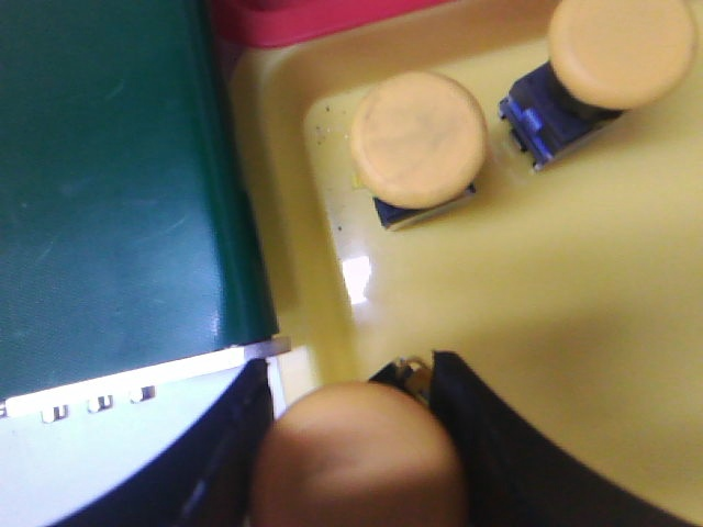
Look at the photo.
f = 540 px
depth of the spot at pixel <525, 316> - 8.4 inches
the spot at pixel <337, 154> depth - 8.9 inches
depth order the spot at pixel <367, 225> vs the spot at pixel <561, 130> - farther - the spot at pixel <367, 225>
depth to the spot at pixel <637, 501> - 2.6 inches
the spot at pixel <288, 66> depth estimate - 8.1 inches
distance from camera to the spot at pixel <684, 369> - 8.1 inches
